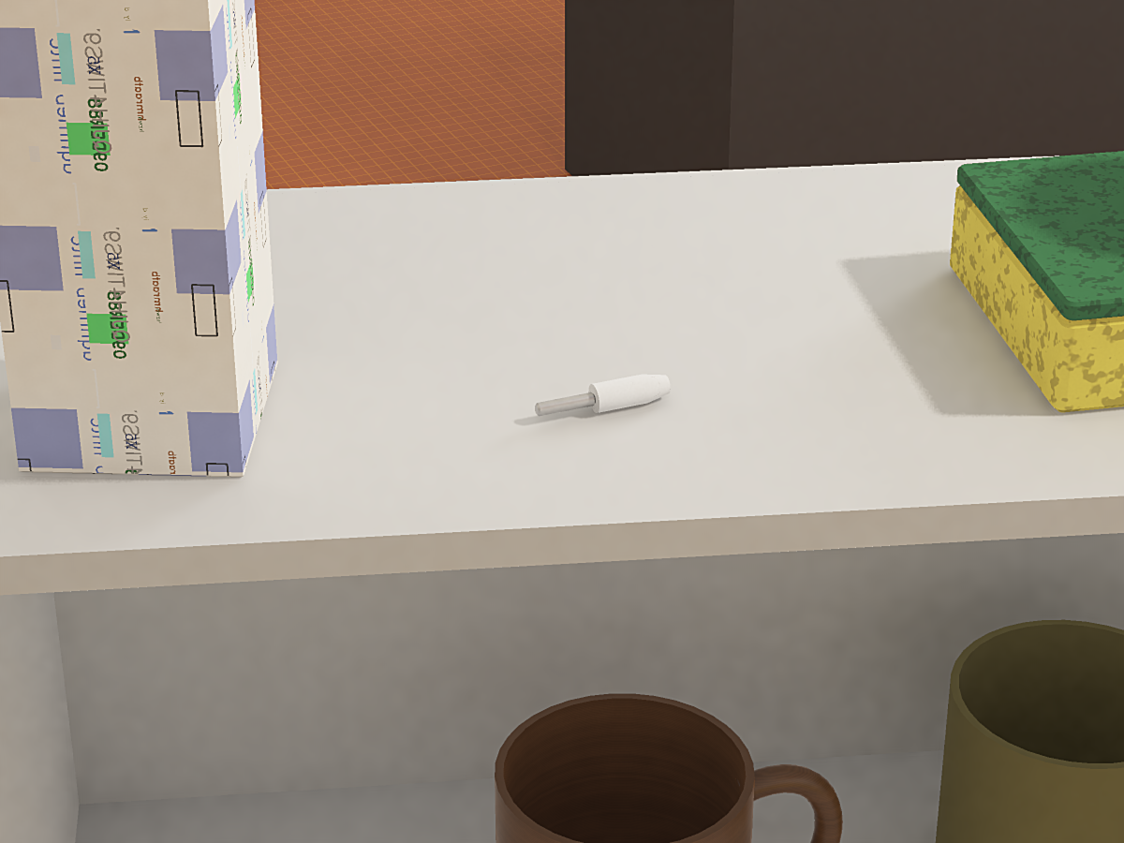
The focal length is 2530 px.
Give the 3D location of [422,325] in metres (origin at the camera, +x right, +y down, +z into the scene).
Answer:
(-0.043, -0.030, 0.786)

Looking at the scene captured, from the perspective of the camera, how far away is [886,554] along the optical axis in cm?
97.1

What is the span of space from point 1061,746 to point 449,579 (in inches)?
9.52

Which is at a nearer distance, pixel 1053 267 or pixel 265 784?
pixel 1053 267

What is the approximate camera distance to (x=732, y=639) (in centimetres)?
98.4

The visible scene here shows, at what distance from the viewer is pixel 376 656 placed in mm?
971

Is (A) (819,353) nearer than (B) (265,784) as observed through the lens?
Yes

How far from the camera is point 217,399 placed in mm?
694

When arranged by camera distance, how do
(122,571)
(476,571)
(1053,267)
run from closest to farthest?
(122,571)
(1053,267)
(476,571)

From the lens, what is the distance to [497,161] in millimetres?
3764

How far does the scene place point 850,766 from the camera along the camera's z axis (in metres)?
1.01

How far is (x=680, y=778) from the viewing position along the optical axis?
91.3cm

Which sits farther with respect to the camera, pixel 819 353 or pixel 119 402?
pixel 819 353

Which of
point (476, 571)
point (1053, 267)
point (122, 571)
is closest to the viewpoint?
point (122, 571)

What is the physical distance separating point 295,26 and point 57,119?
3653 mm

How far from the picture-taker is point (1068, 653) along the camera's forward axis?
943 mm

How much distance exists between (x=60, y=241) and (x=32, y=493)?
0.07 m

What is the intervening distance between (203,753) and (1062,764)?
13.13 inches

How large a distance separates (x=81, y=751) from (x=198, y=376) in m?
0.33

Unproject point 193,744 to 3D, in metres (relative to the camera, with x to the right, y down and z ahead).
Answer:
(-0.143, 0.125, 0.983)

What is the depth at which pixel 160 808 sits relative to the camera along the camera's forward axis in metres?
0.99

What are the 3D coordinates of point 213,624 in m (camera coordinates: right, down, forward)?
(-0.132, 0.077, 0.956)

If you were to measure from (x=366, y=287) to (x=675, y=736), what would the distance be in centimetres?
21.0
